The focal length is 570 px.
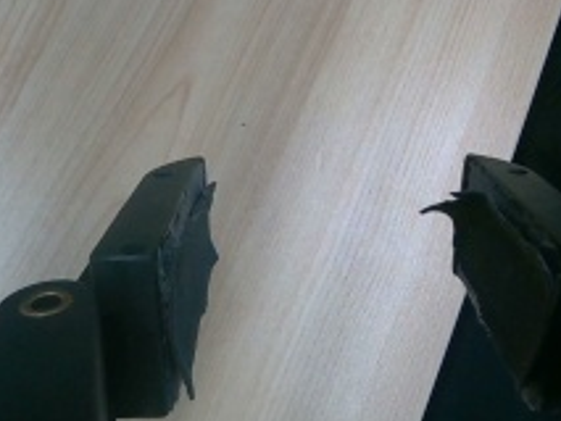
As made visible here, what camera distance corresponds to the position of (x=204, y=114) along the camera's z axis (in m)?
0.206

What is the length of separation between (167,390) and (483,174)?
6.5 centimetres

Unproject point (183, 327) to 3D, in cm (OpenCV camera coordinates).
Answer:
(-1.5, 1.8, 8.9)

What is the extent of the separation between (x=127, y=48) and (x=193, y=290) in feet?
0.447

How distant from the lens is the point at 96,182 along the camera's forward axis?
197mm

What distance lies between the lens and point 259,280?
0.658 feet

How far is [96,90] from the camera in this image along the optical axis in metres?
0.202

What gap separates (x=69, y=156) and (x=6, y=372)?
145mm

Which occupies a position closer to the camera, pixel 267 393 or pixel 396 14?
pixel 267 393

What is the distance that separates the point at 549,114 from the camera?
33.1 centimetres

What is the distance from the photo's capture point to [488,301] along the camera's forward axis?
95mm

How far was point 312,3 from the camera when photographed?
0.219 metres

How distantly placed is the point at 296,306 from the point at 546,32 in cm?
15.4

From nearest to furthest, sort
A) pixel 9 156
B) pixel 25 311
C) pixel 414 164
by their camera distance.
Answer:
pixel 25 311 → pixel 9 156 → pixel 414 164

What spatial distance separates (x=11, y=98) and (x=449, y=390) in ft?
0.808

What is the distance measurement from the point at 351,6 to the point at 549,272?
17.0 cm

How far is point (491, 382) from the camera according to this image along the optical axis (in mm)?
297

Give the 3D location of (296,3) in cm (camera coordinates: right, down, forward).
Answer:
(0.6, -7.9, 21.8)

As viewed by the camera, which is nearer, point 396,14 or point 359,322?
point 359,322

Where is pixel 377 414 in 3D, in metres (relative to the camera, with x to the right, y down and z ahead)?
(0.034, 0.072, 0.200)

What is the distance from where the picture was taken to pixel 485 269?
9.7cm

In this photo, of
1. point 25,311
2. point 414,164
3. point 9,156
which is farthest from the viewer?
point 414,164
